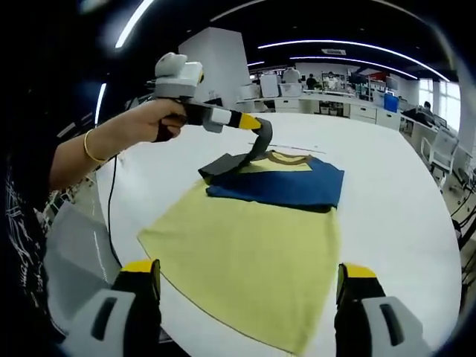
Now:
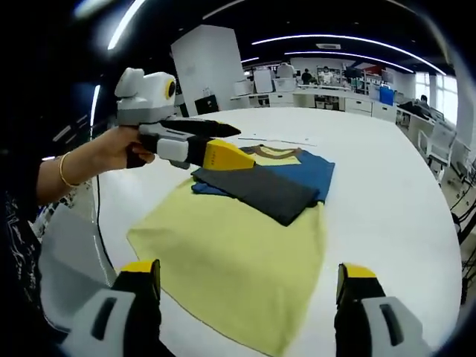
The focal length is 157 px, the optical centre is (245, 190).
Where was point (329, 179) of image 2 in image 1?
[340, 186]
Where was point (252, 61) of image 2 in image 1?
[258, 65]
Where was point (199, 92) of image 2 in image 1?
[205, 94]
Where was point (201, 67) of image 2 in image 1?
[208, 69]
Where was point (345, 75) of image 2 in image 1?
[350, 81]
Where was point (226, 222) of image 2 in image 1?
[242, 224]
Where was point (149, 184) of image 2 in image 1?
[159, 185]
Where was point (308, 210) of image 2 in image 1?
[321, 214]
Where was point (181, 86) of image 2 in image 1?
hidden
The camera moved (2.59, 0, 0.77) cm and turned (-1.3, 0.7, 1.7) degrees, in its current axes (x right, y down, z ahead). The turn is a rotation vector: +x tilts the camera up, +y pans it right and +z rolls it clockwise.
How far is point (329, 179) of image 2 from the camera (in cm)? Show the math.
In image 1: (340, 186)
Lens distortion: too large to triangulate
Estimated depth ~ 28.6 cm
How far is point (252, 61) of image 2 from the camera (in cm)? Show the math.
In image 1: (258, 65)
Lens distortion: too large to triangulate
Estimated depth ~ 457.2 cm
